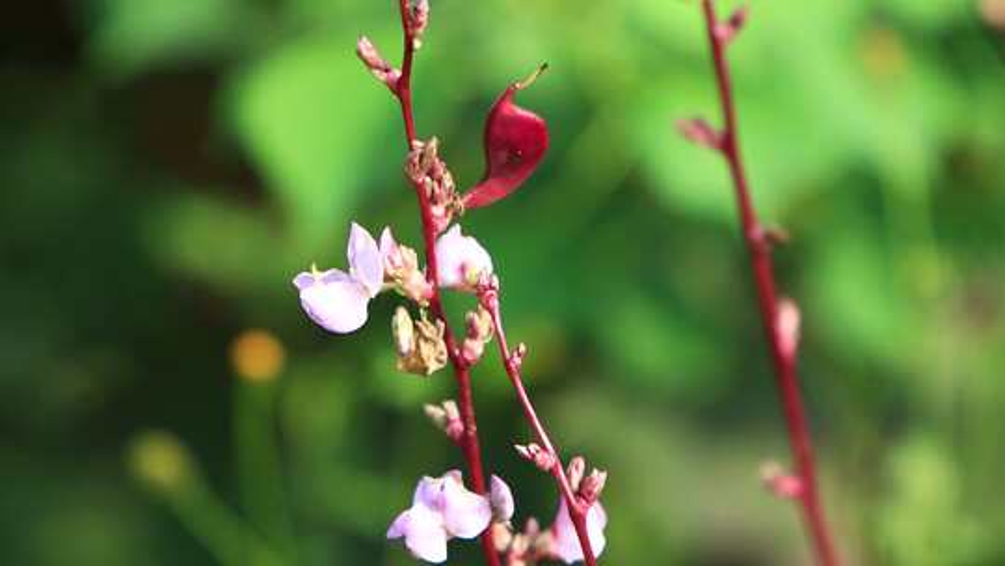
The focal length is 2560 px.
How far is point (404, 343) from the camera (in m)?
0.568
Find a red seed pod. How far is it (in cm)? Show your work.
Position in the image: (509, 148)
Opposite edges: (486, 205), (542, 66)
Apparent size = sqrt((542 - 486)**2 + (205 - 66)**2) = 150 px
Real size ~ 3.4 cm
Distance from the camera = focal length * real size / apparent size = 2560 * 3.4 / 150 = 58.0 cm
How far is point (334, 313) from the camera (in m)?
0.569
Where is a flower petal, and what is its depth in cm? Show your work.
Position in the image: (365, 259)
Opposite edges: (354, 222), (375, 295)
Apparent size = sqrt((375 - 354)**2 + (295 - 222)**2) = 76 px
Real size ~ 1.7 cm
Distance from the camera = focal length * real size / apparent size = 2560 * 1.7 / 76 = 57.3 cm
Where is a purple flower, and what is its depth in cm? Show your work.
Position in the image: (343, 287)
Opposite edges: (317, 323), (375, 241)
Apparent size = sqrt((375 - 317)**2 + (323 - 241)**2) = 100 px
Real size ~ 2.2 cm
Distance from the camera = focal length * real size / apparent size = 2560 * 2.2 / 100 = 56.3 cm
